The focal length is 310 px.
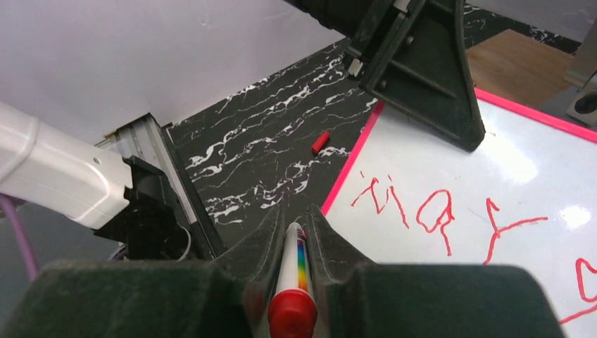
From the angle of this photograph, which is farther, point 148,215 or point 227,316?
point 148,215

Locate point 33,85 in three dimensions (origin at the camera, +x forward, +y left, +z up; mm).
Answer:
(480, 422, 138)

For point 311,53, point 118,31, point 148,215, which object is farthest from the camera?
point 311,53

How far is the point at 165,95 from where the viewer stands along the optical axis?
60.1 centimetres

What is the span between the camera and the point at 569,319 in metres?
0.17

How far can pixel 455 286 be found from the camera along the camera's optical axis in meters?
0.03

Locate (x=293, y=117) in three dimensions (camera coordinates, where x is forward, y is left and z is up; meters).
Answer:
(0.540, 0.010, 0.096)

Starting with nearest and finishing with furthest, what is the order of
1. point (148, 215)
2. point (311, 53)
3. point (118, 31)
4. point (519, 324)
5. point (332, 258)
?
point (519, 324), point (332, 258), point (148, 215), point (118, 31), point (311, 53)

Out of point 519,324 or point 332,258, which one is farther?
point 332,258

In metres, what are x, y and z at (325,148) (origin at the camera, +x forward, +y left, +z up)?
(0.483, -0.042, 0.037)

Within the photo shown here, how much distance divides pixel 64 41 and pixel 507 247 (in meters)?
0.62

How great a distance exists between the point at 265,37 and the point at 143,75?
0.25 metres

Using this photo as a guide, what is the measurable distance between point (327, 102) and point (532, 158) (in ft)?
1.29

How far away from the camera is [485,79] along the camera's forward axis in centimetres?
50.2

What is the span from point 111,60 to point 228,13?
0.721ft

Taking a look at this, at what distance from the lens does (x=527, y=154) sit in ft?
0.61

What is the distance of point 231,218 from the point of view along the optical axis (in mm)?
433

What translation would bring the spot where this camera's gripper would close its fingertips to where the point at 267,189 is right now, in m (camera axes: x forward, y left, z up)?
(0.303, 0.038, -0.008)

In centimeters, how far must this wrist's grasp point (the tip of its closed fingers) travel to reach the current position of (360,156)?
9.4

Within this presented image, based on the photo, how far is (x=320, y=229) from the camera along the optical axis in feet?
0.35

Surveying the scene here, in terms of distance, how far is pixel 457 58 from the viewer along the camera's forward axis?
18.2cm

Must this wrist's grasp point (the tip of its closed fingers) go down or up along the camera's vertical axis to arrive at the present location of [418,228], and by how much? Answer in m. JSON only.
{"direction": "down", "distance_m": 0.020}

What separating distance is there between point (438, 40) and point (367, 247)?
0.14m

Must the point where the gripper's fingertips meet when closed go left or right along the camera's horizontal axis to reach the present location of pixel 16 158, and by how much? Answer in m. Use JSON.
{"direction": "left", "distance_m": 0.202}

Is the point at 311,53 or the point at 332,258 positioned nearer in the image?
the point at 332,258

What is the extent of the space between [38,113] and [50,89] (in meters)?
0.05

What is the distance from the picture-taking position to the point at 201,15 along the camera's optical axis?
0.54 m
